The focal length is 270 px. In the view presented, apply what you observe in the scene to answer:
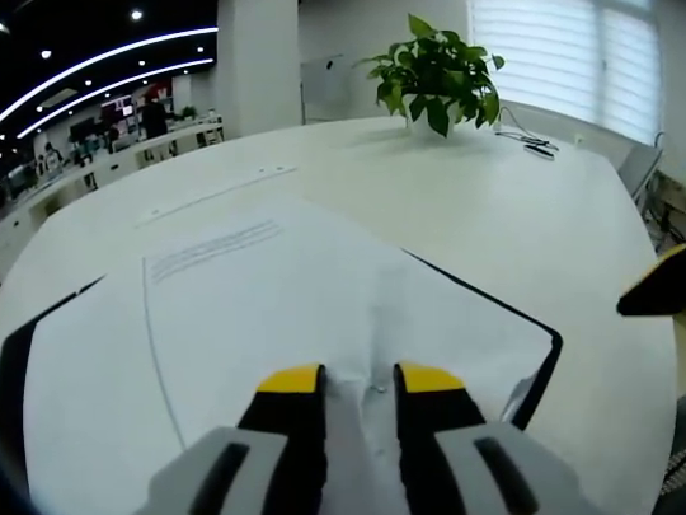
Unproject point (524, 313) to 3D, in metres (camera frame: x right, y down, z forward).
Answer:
(0.122, 0.040, 0.149)

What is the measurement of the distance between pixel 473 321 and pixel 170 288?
0.696 ft

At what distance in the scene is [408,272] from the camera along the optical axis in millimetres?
179

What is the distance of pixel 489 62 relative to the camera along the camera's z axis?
1518 millimetres

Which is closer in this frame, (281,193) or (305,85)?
(281,193)

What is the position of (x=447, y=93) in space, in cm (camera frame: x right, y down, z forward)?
(25.7, -40.7, 53.7)

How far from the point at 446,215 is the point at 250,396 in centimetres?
24.9

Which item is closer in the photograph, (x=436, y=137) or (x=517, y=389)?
(x=517, y=389)

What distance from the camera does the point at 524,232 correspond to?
0.235m

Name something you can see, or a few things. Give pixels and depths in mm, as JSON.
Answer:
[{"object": "page", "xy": [330, 281], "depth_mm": 176}]

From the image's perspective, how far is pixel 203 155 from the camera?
2.209ft

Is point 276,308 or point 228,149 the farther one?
point 228,149

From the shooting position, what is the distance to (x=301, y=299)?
0.164m

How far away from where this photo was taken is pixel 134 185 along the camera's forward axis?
0.521 meters

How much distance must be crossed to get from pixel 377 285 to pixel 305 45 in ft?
13.402

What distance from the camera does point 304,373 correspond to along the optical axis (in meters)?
0.099

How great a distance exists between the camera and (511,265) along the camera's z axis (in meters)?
0.193

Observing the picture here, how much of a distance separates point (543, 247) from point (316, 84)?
3.491m
